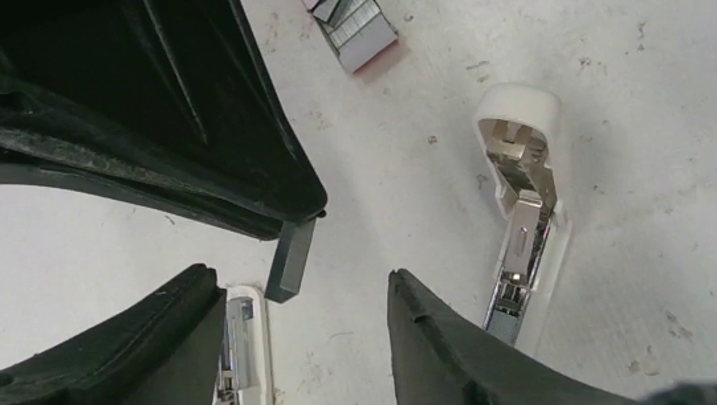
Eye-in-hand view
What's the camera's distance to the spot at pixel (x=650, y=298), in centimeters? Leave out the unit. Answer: 27.4
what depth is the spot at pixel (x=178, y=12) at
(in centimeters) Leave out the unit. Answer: 15.1
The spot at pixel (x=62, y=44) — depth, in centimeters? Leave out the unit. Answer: 13.3
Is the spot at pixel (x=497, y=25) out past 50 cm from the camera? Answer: No
